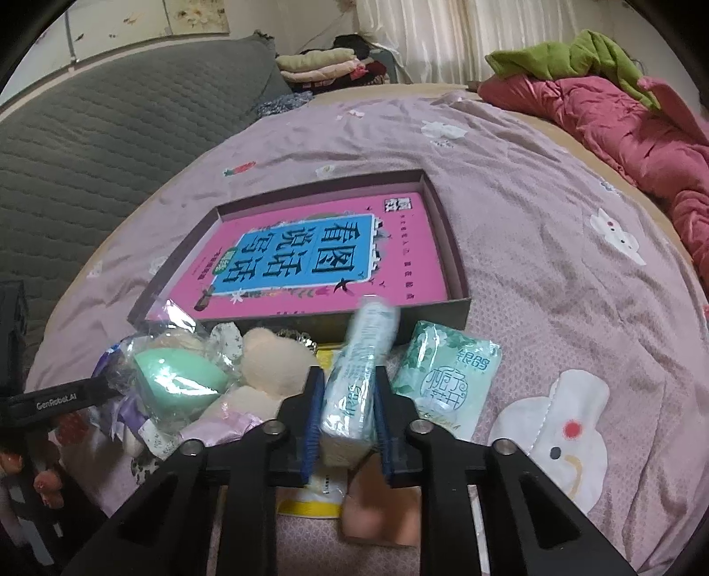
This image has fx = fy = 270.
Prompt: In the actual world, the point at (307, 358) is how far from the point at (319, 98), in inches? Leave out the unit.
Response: 61.3

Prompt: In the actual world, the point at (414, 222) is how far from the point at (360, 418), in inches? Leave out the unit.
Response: 8.5

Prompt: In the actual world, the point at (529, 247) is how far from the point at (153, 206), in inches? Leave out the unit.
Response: 27.6

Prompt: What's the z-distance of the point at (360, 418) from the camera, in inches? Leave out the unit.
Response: 3.9

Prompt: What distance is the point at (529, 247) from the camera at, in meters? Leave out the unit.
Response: 0.212

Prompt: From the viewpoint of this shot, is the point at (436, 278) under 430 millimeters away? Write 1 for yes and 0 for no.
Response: 1

